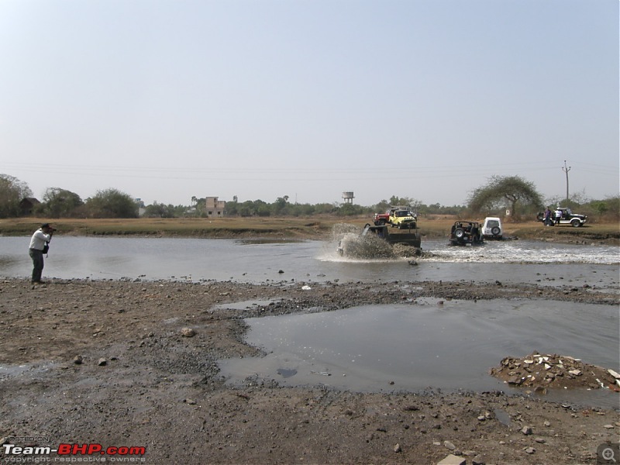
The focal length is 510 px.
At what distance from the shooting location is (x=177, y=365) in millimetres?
7625

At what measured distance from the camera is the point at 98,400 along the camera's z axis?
6.19 meters

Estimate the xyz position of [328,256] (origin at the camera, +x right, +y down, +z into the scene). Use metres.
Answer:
(1.01, 1.30, 27.02)

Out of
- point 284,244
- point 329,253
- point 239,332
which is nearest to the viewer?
point 239,332

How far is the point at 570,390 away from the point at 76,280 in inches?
637

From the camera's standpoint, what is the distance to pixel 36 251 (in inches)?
664

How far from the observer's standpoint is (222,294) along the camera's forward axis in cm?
1416

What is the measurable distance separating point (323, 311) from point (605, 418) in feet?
22.9

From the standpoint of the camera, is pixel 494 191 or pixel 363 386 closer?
pixel 363 386

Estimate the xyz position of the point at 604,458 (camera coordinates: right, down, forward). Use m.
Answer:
(2.74, 2.10, 4.72)

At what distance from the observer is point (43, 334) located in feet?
30.3

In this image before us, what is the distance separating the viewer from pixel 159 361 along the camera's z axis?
780 cm

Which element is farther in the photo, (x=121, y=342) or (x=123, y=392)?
(x=121, y=342)

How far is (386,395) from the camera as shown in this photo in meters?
6.57

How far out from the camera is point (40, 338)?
29.4 ft

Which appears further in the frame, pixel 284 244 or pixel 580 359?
pixel 284 244

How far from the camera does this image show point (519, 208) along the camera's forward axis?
66.6 meters

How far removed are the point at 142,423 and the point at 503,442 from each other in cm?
379

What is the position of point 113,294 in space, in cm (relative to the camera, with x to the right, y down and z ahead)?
(-532, 169, 1379)

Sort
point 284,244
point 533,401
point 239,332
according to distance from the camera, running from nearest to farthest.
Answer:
point 533,401
point 239,332
point 284,244

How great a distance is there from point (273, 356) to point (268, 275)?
11.5m

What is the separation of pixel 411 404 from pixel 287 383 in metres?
1.79

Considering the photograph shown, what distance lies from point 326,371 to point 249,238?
3878cm
